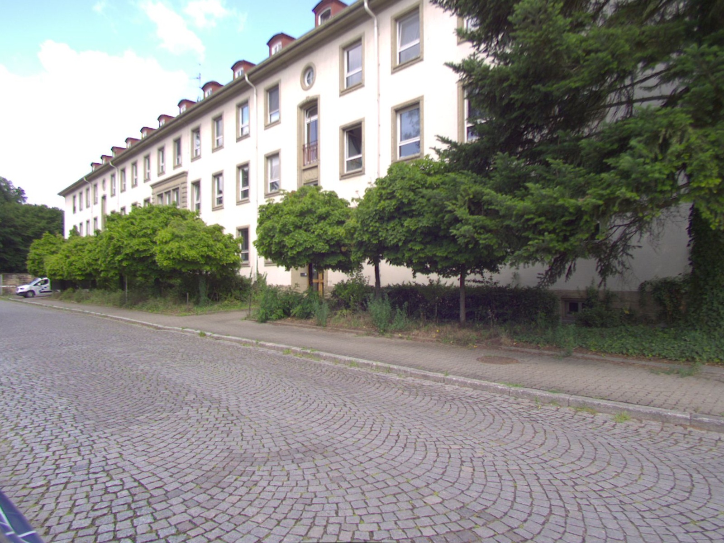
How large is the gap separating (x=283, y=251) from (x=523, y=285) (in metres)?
7.33

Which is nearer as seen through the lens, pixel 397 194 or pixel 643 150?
pixel 643 150

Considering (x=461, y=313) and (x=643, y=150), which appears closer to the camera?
(x=643, y=150)

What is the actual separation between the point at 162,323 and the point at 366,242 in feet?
28.8

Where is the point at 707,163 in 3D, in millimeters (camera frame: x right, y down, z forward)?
(4024, -1225, 5402)

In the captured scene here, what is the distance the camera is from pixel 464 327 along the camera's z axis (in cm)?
1090

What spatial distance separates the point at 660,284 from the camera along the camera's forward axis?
36.5 ft

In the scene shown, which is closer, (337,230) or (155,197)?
(337,230)

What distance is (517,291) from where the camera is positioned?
12.5 metres

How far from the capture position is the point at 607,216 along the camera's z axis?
634 centimetres

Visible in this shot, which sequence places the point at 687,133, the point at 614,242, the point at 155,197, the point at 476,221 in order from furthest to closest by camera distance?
the point at 155,197, the point at 614,242, the point at 476,221, the point at 687,133

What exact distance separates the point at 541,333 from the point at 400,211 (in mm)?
4019

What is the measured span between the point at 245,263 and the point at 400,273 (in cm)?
1140

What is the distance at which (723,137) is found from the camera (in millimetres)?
5435

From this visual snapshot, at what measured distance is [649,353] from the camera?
7.48m

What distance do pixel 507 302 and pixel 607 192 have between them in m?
6.79

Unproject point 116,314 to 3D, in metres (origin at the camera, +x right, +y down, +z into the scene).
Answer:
(-11.45, 1.92, 20.65)

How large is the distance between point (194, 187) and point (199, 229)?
11.3 meters

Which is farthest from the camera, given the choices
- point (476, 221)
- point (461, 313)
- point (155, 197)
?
point (155, 197)

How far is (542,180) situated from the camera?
665 centimetres

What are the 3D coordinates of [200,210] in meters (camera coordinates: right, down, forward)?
(-10.40, -3.82, 28.63)

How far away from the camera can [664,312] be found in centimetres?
1104

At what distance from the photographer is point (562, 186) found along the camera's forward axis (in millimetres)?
7025
